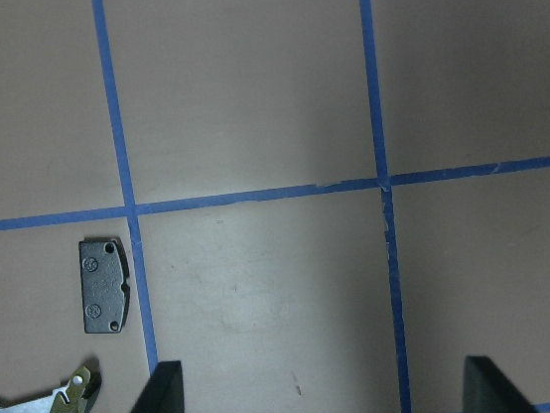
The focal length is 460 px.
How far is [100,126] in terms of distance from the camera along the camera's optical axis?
1.413 feet

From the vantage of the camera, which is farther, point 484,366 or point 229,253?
point 229,253

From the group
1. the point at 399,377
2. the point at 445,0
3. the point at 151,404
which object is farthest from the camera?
the point at 399,377

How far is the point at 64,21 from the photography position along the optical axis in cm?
42.2

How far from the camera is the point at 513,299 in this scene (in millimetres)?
434

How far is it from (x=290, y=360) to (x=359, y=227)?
5.76 inches

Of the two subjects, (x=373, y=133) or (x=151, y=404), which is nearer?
(x=151, y=404)

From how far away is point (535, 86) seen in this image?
412 millimetres

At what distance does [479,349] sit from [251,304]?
22.3cm

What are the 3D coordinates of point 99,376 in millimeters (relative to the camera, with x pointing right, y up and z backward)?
(-172, -167, -457)

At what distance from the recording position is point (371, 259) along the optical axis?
435 mm

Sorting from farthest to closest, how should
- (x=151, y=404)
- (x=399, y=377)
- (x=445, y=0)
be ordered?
(x=399, y=377)
(x=445, y=0)
(x=151, y=404)

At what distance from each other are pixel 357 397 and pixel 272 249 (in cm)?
16.8

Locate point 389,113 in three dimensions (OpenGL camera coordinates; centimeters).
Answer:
(10.5, 8.5, -42.0)

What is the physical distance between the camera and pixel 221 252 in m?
0.439

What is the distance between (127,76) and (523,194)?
382 millimetres

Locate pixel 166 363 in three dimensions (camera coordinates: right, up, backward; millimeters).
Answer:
(-33, -48, -142)

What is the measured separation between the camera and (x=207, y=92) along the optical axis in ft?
1.390

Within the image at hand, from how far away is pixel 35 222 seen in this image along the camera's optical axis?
443 mm

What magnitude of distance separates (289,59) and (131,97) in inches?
5.89

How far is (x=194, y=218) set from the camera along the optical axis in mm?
437

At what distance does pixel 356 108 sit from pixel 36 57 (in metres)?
0.298

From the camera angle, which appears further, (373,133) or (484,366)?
(373,133)
